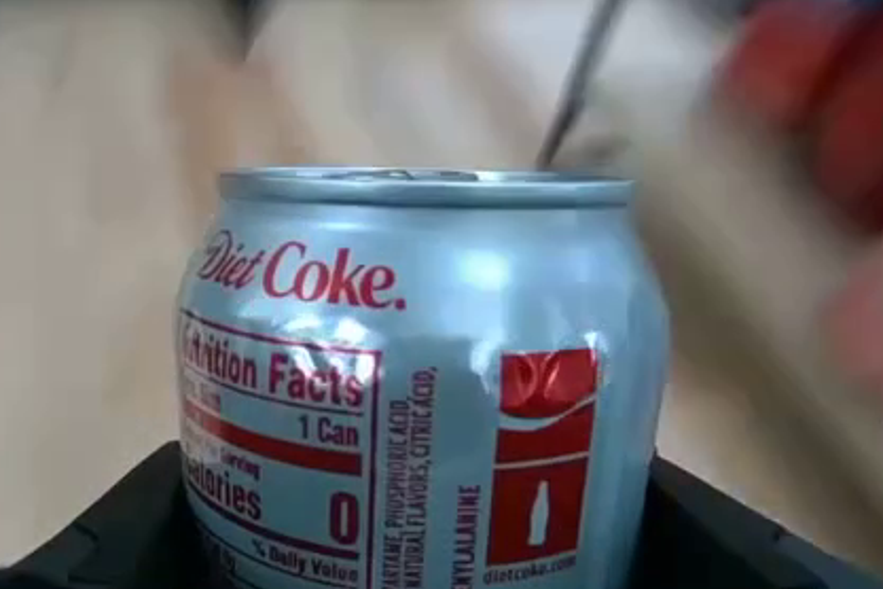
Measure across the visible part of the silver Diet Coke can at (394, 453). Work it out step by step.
True size ~ 5.4 cm
Edge pixels: (181, 453), (653, 453)
Apparent size = 653 - 181 = 472 px
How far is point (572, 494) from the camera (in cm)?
7.0
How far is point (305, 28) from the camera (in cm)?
43.5
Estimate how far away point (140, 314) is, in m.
0.291
